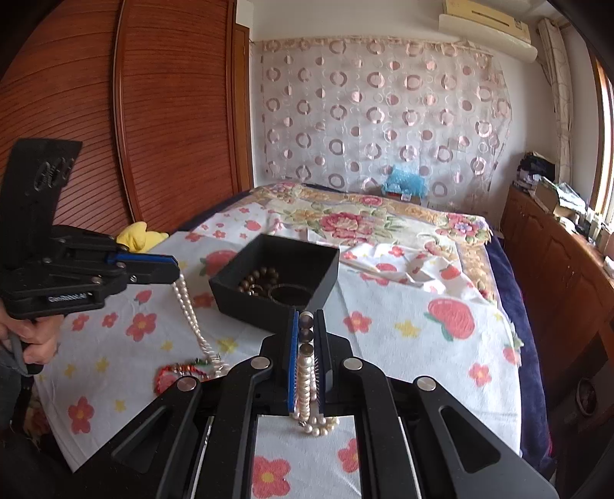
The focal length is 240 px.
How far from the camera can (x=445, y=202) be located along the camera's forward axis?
5.665 feet

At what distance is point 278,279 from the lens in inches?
13.62

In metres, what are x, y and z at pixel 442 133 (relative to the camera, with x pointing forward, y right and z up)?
(1.475, 1.099, 1.012)

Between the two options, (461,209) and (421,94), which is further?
(461,209)

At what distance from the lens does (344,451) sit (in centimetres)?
15.4

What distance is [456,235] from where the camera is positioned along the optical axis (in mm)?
1024

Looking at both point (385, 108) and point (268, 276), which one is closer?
point (268, 276)

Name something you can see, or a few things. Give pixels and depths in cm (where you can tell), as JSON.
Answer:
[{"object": "larger pearl necklace", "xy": [305, 380]}, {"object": "flowered sheet", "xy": [403, 346], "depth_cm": 24.7}, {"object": "red cord", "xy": [173, 374]}]

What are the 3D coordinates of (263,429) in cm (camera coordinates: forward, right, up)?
(17.3, -3.9, -15.7)

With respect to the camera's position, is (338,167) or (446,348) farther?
(338,167)

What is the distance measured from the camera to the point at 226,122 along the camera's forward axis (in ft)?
3.70

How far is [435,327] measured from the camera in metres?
0.27

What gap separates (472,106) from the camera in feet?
3.99

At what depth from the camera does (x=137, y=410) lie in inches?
6.52

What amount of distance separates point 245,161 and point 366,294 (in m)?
2.22

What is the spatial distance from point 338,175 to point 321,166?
182mm

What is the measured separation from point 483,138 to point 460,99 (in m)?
0.36

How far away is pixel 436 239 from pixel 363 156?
117.2 cm
